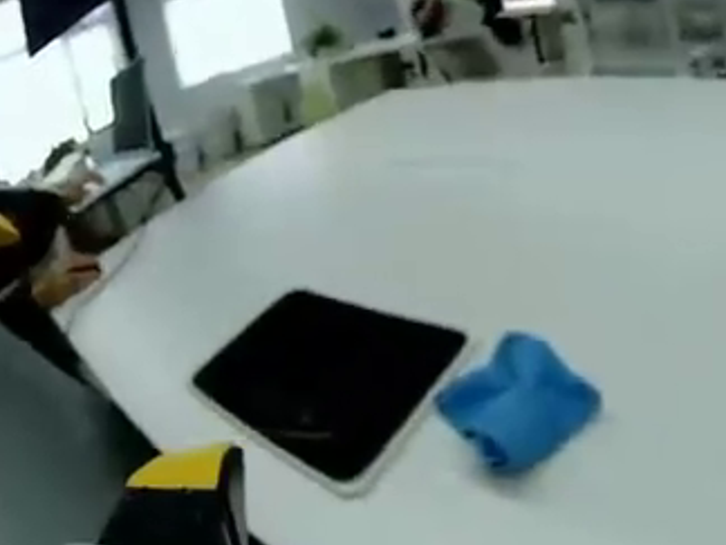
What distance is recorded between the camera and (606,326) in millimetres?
326

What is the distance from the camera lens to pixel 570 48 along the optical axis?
2.564 meters

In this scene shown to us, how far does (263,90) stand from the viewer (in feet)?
15.709

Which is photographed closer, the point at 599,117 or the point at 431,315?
the point at 431,315

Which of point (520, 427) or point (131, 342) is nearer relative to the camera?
point (520, 427)

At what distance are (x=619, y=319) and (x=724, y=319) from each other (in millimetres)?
86

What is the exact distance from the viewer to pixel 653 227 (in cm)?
41.3

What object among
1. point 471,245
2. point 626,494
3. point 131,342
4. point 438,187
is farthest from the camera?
point 438,187

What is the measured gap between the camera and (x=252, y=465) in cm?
32.6

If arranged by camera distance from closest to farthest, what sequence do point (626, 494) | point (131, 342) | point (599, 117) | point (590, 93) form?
point (626, 494) < point (131, 342) < point (599, 117) < point (590, 93)

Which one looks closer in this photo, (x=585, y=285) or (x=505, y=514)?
(x=505, y=514)

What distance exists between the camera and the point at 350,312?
0.447m

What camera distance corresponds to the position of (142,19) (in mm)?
4228

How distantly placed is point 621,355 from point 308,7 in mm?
6209

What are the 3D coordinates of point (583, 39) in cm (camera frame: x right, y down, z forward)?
(91.1, -102.2, 170.2)

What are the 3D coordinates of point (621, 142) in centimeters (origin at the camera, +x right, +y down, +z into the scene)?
(38.8, -20.0, 62.1)

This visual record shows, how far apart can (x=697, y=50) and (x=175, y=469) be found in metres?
2.196

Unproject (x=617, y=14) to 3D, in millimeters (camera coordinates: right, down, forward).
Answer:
(987, -1071, 1518)

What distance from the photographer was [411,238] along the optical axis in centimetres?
54.7

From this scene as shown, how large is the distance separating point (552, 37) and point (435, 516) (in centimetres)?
316.7

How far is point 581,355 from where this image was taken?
312 millimetres

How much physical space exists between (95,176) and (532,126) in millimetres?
1044

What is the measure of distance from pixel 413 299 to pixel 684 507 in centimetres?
30.0
